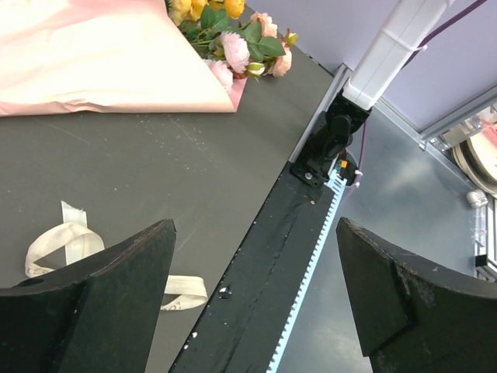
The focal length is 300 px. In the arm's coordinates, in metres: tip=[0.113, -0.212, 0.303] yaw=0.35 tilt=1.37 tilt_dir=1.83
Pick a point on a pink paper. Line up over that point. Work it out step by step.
Pink paper: pixel (104, 56)
Spot straight below the gripper: (159, 298)
Error right in the image ~ -0.132 m
Error up in the image ~ 0.307 m
Image right, in the arm's axes = (cos(yaw), sin(yaw)) = (cos(0.35), sin(0.35)) = (0.939, 0.343)
Image up, in the arm's axes = (-sin(yaw), cos(yaw)) = (-0.343, 0.939)
Move = error right * image right + error up * image up = -0.132 * (0.939, 0.343) + 0.307 * (-0.343, 0.939) = (-0.229, 0.243) m
New position = tip + move = (0.113, -0.212) + (-0.229, 0.243) = (-0.116, 0.031) m
Length of the move = sqrt((-0.229)**2 + 0.243**2) = 0.334 m
Lined up before moving (within 0.02 m)? 0.334 >= 0.02, so no
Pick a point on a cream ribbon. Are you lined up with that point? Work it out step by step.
Cream ribbon: pixel (81, 242)
Spot straight below the gripper: (159, 298)
Error right in the image ~ -0.100 m
Error up in the image ~ 0.052 m
Image right, in the arm's axes = (cos(yaw), sin(yaw)) = (cos(0.35), sin(0.35)) = (0.939, 0.343)
Image up, in the arm's axes = (-sin(yaw), cos(yaw)) = (-0.343, 0.939)
Move = error right * image right + error up * image up = -0.100 * (0.939, 0.343) + 0.052 * (-0.343, 0.939) = (-0.112, 0.015) m
New position = tip + move = (0.113, -0.212) + (-0.112, 0.015) = (0.001, -0.197) m
Length of the move = sqrt((-0.112)**2 + 0.015**2) = 0.113 m
Lined up (within 0.02 m)? 0.113 >= 0.02, so no
